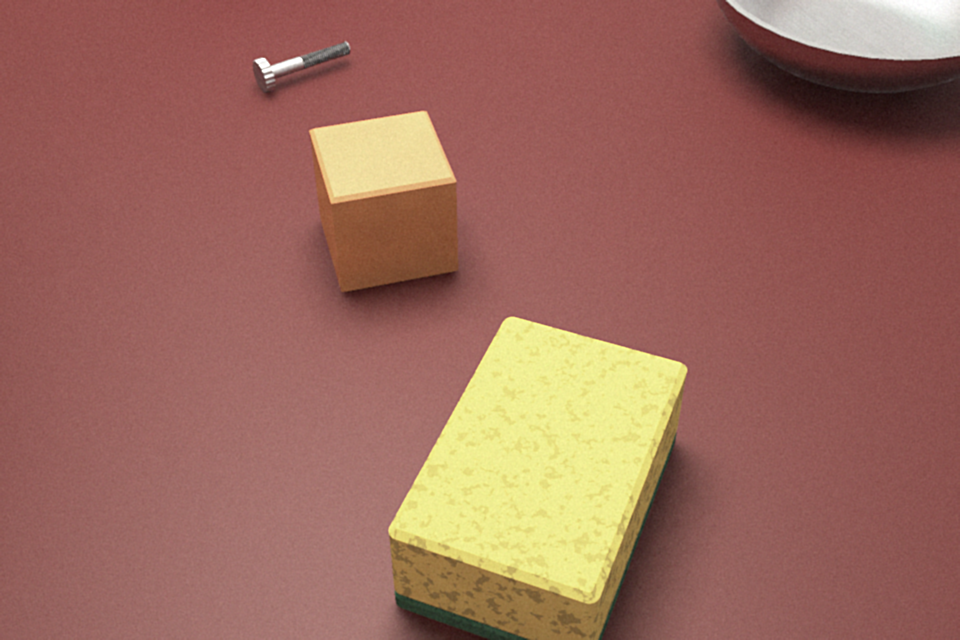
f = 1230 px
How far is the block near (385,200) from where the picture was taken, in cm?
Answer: 41.6 centimeters
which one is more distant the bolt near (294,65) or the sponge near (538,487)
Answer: the bolt
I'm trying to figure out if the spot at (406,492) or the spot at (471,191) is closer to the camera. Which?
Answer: the spot at (406,492)
